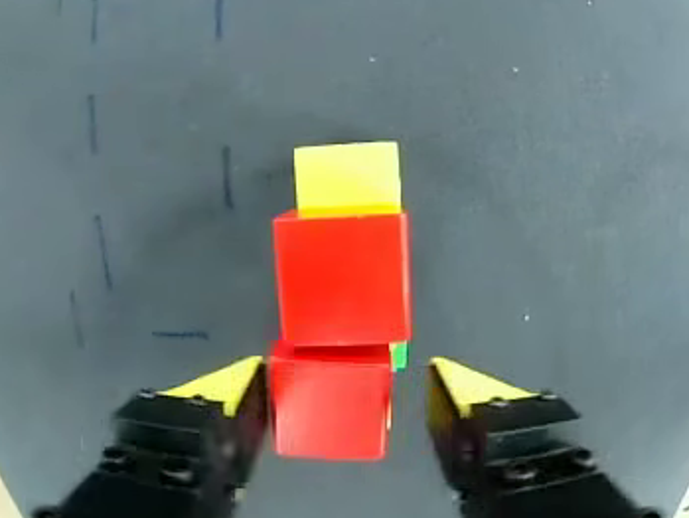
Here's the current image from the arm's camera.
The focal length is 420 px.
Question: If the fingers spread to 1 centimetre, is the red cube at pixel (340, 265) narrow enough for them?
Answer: No

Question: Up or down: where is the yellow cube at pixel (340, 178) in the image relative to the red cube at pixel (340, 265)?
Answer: up

